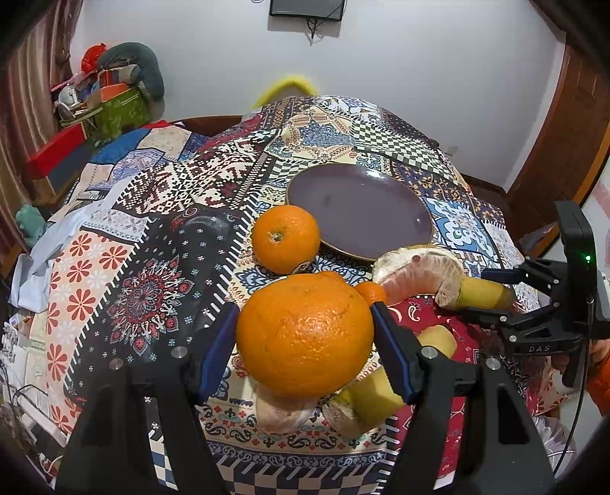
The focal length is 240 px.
[INFO] the spot at pixel column 410, row 250 distance to camera: 0.205 m
[INFO] distance the spot at pixel column 330, row 67 to the spot at pixel column 222, row 425: 1.559 m
[INFO] the spot at pixel column 445, row 156 depth value: 0.584 m
